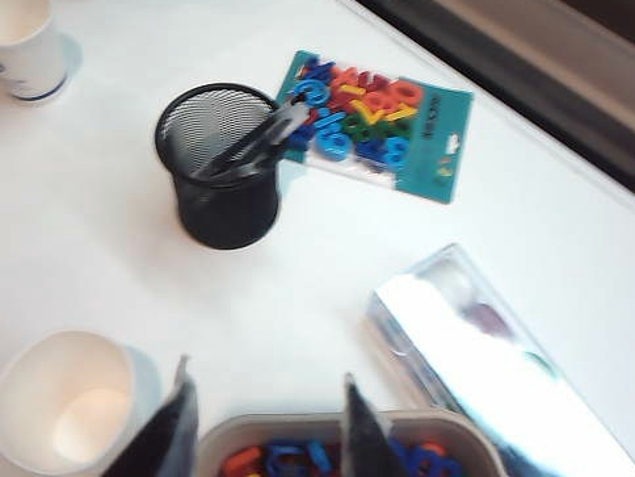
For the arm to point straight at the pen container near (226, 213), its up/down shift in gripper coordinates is 0.170 m down.
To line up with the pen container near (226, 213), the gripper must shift left.
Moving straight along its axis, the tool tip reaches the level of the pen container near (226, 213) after 0.275 m.
